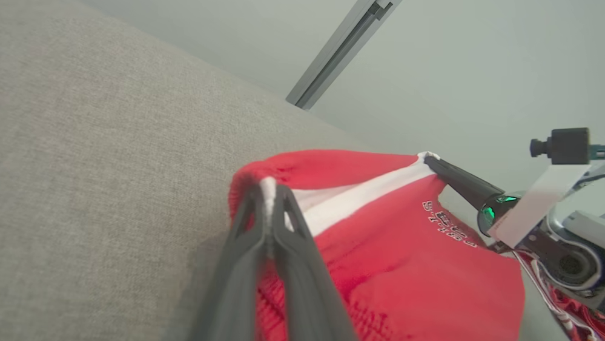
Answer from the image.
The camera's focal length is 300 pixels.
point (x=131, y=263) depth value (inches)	4.4
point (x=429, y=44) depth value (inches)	24.8
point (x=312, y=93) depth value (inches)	26.4
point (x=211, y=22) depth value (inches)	20.2
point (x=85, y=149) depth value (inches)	5.2
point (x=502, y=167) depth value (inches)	38.3
